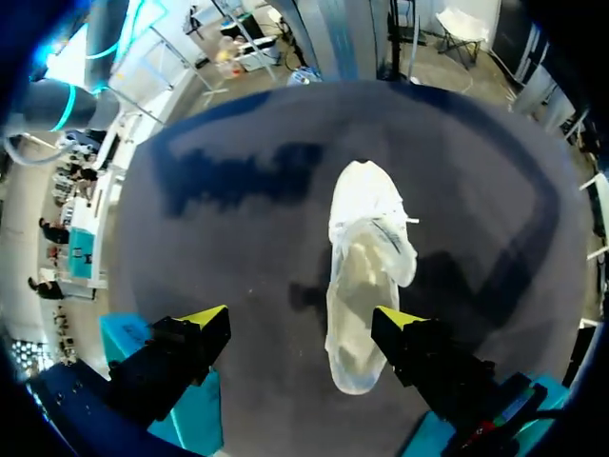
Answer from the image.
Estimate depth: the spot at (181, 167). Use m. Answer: It's about 0.435 m away.
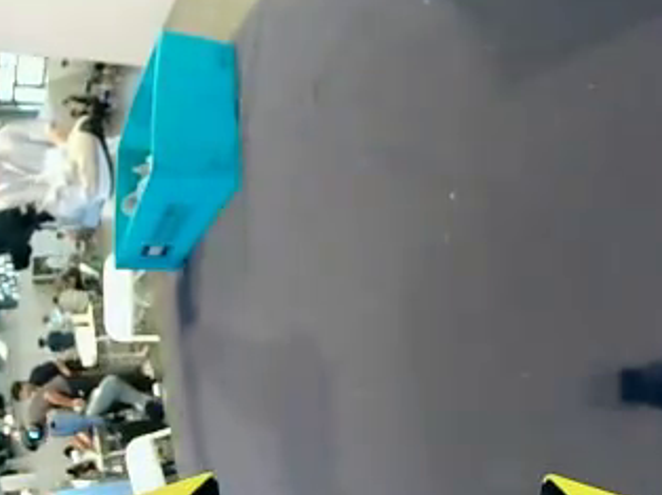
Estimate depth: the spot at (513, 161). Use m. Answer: It's about 0.282 m away.
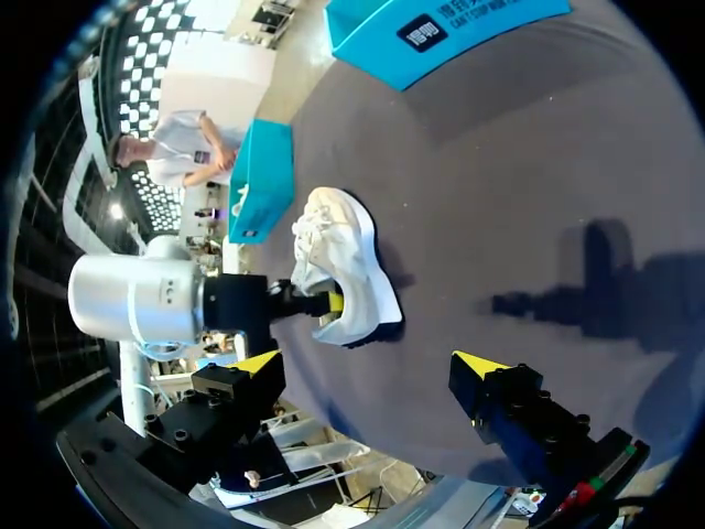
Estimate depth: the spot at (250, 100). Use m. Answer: It's about 4.106 m away.
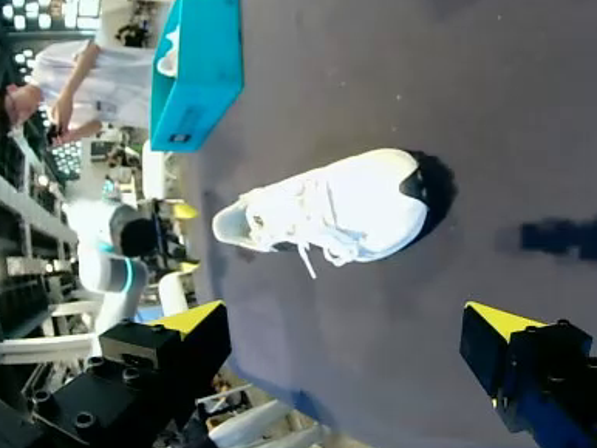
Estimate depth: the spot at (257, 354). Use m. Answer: It's about 0.691 m away.
